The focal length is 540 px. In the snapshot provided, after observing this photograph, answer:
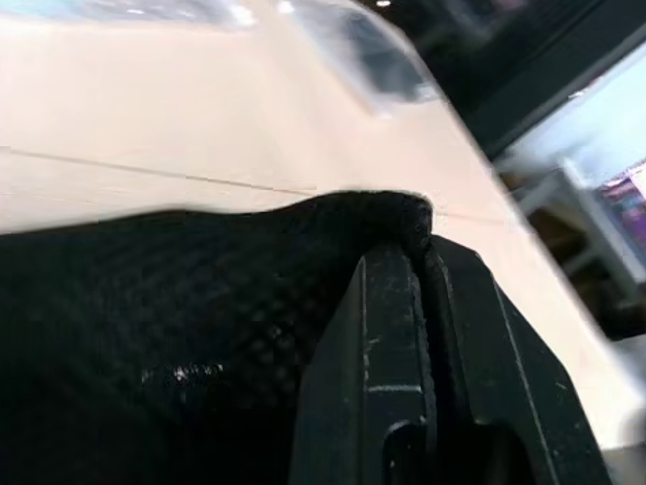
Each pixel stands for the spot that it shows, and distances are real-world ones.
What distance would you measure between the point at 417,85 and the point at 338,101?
0.663ft

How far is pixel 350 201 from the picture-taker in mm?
97

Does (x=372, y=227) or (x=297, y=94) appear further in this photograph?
(x=297, y=94)

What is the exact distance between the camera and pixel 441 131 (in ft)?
2.178

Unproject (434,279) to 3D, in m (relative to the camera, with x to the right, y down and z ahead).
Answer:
(0.016, 0.005, 0.078)

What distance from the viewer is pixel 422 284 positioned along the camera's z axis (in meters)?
0.081

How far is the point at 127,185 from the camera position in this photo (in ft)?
0.864

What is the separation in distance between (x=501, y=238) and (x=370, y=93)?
0.230 metres

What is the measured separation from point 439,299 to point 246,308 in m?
0.038

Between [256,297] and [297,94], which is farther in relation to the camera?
[297,94]

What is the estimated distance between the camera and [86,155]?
256 millimetres

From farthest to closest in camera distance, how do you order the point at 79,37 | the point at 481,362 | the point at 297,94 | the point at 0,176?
the point at 297,94, the point at 79,37, the point at 0,176, the point at 481,362

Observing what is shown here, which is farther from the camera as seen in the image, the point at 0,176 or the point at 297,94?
the point at 297,94

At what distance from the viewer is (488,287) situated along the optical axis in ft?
0.246

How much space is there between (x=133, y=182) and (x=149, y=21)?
0.143m

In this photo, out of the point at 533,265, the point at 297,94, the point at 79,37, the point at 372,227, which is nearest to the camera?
the point at 372,227

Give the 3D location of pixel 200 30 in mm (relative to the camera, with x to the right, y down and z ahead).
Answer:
(-89, -154, 389)

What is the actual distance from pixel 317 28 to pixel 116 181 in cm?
36.6

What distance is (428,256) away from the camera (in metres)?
0.084

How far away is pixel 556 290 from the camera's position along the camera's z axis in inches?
27.85

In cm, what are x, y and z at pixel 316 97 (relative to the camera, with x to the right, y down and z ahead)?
(-0.6, -12.7, 46.7)

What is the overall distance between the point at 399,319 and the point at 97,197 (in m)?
0.212

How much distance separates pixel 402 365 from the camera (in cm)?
6.3
